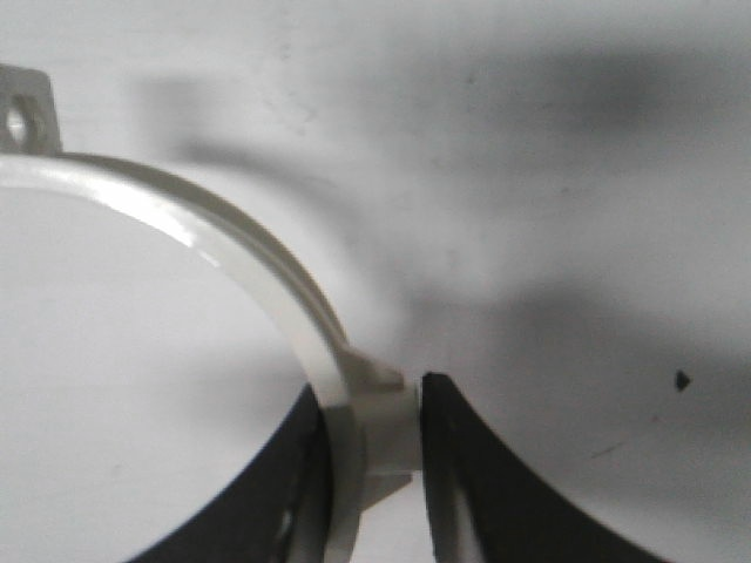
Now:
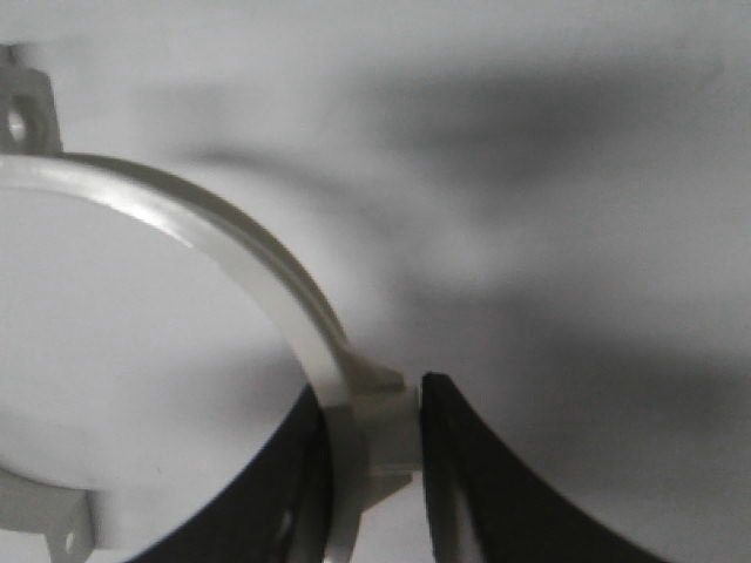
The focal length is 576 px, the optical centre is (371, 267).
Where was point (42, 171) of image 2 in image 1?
moved
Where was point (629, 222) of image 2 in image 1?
out of view
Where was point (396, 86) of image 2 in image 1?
out of view
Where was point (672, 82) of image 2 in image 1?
out of view
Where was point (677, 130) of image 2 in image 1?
out of view
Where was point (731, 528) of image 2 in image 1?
out of view
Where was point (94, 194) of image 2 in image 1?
moved
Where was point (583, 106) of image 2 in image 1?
out of view
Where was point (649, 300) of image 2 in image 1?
out of view
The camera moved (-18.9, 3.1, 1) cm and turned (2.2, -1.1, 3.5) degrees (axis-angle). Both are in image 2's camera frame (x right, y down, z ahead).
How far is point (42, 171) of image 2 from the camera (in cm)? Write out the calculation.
Match in image 1: it moved, so can't triangulate
Depth ≈ 9.7 cm
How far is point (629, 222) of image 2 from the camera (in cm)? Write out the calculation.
Match in image 1: out of view, so can't triangulate
Depth ≈ 15.2 cm
